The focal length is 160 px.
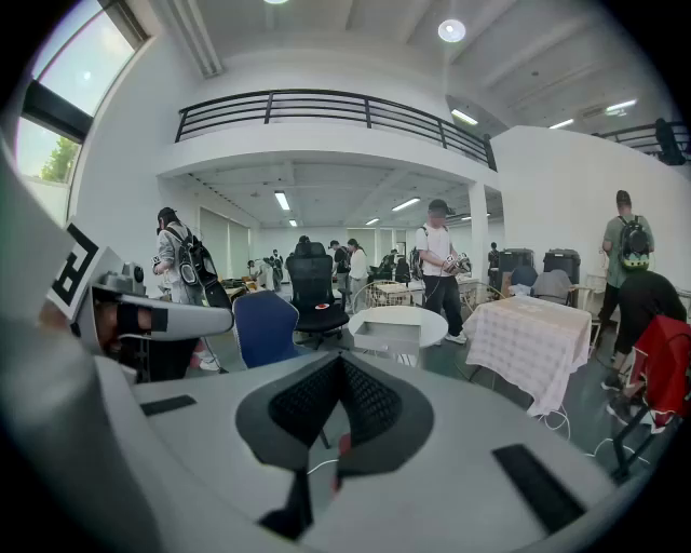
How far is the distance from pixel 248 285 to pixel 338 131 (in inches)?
135.52

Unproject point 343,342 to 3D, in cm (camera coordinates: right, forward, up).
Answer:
(-1.9, 173.7, -76.0)

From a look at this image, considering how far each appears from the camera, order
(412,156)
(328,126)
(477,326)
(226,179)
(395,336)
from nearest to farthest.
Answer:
(395,336) < (477,326) < (328,126) < (412,156) < (226,179)

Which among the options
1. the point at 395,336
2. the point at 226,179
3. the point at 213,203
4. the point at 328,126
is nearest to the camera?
the point at 395,336

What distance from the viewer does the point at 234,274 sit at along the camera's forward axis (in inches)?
194.53

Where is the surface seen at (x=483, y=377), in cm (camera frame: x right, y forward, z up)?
(112.6, 96.4, -84.2)

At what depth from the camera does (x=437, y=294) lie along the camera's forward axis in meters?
1.59

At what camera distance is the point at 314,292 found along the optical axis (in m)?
1.77

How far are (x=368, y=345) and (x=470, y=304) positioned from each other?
11.248 feet

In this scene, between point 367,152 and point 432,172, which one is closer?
point 367,152

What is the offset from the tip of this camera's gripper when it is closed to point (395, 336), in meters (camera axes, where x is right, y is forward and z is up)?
(0.216, 0.534, -0.205)

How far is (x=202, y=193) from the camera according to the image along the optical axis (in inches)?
101.45

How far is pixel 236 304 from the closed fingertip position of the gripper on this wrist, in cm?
87.6

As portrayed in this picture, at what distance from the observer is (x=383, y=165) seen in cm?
264.8

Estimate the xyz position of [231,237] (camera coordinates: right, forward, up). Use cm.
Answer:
(-368.8, 458.7, 122.1)

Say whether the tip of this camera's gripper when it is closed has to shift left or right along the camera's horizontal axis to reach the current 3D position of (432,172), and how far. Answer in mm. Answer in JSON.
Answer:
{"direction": "right", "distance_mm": 1457}

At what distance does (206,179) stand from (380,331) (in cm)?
393.5

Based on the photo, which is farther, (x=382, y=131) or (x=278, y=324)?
(x=382, y=131)

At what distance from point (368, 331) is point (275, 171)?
3.20m

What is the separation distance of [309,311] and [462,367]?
5.189 ft

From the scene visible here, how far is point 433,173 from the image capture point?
2.31 meters

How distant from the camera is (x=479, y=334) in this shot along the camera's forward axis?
2.796ft

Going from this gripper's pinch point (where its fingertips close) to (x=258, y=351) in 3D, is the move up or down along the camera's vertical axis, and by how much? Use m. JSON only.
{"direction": "down", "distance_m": 0.368}

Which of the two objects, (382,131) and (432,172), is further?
(432,172)

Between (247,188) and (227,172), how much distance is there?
0.88 meters

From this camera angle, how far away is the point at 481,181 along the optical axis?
238.9cm

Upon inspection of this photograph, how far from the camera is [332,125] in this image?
5.687ft
